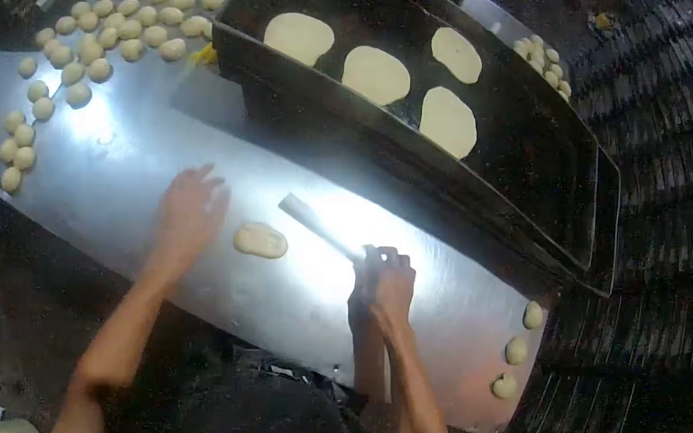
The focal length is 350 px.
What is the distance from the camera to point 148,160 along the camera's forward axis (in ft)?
1.811

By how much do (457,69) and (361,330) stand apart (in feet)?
1.668

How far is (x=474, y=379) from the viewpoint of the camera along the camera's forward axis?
61.6 cm

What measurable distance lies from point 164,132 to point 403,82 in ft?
1.423

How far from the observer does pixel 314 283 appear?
0.579 meters

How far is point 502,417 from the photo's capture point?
619 mm

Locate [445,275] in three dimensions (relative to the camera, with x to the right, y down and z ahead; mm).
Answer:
(196, 109, 657)

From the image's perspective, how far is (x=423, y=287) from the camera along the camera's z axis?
64.1 cm

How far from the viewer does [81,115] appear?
535 millimetres

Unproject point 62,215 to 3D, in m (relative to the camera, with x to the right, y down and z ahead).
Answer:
(-0.518, -0.015, 0.494)

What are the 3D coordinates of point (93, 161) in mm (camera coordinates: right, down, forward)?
(-463, -117, 524)

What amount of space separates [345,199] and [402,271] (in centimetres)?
16.6

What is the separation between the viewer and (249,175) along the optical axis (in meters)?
0.586

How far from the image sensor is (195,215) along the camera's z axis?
0.472m

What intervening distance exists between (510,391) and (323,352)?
1.417ft

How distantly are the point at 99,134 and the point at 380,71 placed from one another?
52.7 centimetres

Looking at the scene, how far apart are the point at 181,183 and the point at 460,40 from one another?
601 mm

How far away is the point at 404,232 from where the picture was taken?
0.657 meters

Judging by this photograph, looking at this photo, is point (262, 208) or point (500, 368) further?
point (500, 368)
